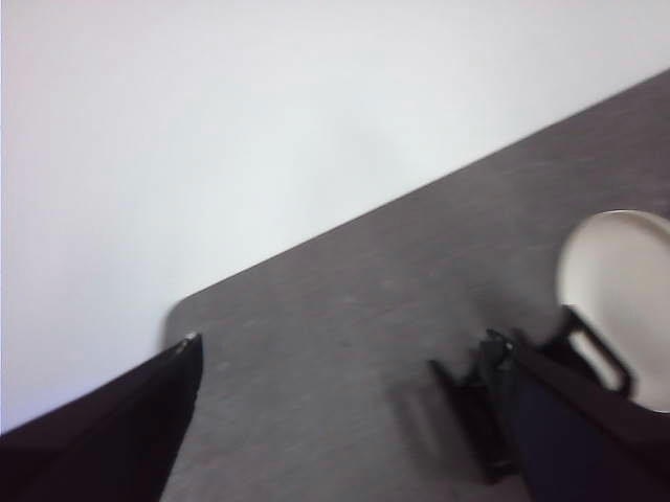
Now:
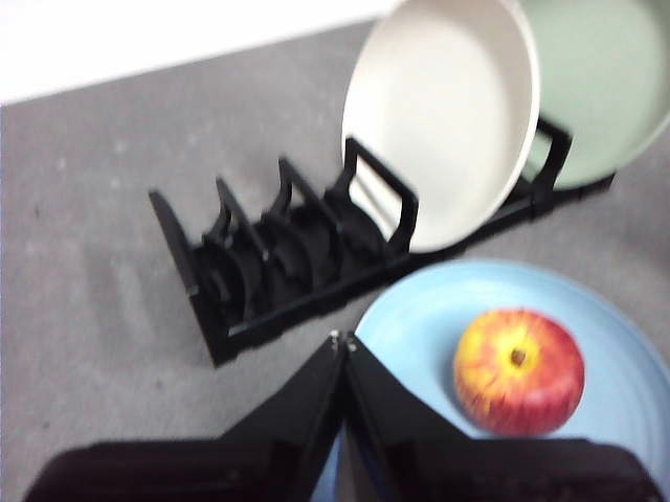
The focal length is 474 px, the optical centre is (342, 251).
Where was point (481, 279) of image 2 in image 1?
out of view
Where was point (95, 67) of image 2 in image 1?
[355, 209]
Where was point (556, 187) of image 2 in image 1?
out of view
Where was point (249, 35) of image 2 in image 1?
[465, 157]
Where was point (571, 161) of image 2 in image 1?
out of view
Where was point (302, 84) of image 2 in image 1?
[516, 205]
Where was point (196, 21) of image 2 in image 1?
[423, 160]
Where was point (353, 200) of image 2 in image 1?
[577, 345]
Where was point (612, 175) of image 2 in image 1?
out of view
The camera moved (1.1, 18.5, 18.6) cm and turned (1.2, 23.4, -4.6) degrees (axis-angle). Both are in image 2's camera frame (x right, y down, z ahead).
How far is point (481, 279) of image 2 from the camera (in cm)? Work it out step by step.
Match in image 1: out of view, so can't triangulate
Depth ≈ 37.5 cm
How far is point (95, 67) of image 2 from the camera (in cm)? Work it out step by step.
Match in image 1: (355, 209)
Lens distortion: small
Without the rotation = (355, 209) rotated by (-1.2, -23.4, 4.6) degrees = (156, 209)
Shift in y = 209 - 67 = 142 px
Pixels from centre = 209 - 251 = -42 px
Depth = (focal length * move down - pixels from centre * move ahead) / shift = (474 * 18.5 - (-42) * 18.6) / 142 = (8769 - (-781.2)) / 142 = 9550.2 / 142 = 67.3 cm
